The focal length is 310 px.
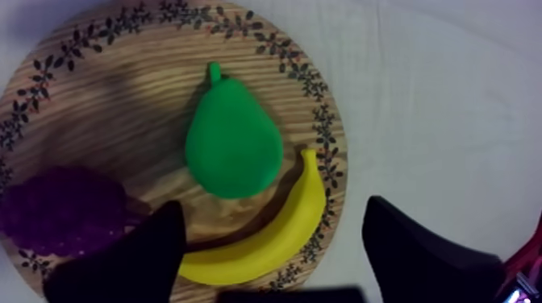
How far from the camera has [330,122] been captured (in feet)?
0.935

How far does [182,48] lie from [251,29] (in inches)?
2.27

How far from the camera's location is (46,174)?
0.592 feet

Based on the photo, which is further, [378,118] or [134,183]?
[378,118]

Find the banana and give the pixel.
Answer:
(266,242)

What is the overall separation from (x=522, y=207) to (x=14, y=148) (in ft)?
3.057

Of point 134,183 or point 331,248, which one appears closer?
point 134,183

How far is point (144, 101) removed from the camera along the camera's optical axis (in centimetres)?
22.5

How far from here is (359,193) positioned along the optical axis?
0.332 metres

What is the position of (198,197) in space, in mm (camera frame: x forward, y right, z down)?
(261, -62, 38)

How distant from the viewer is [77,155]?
0.695 ft

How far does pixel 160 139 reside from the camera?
0.237 metres

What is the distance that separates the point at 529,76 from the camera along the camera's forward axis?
499 mm

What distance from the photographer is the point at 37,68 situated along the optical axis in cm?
17.8

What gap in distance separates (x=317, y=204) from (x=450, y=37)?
306 mm

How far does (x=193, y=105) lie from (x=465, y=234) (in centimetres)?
49.7

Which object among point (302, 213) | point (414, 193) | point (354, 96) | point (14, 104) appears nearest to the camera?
point (14, 104)

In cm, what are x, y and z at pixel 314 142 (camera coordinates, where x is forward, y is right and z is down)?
(28.5, 4.0, -1.1)
